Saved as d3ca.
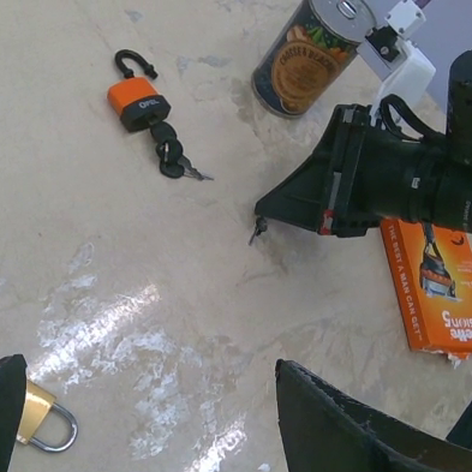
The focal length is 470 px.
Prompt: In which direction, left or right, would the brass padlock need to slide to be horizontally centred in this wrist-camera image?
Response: Right.

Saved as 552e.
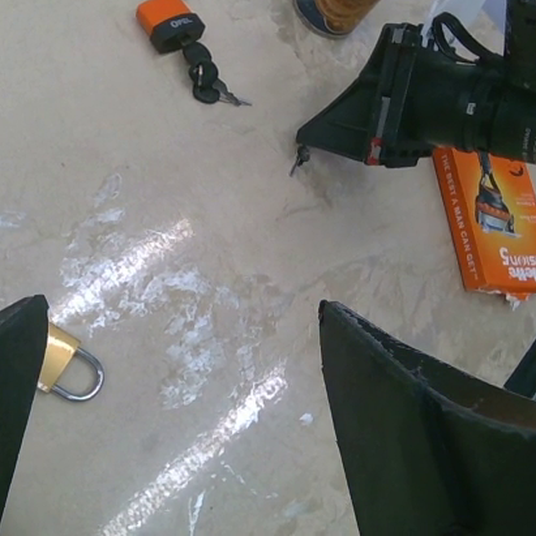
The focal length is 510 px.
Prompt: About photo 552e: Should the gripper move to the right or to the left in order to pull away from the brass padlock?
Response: Right.

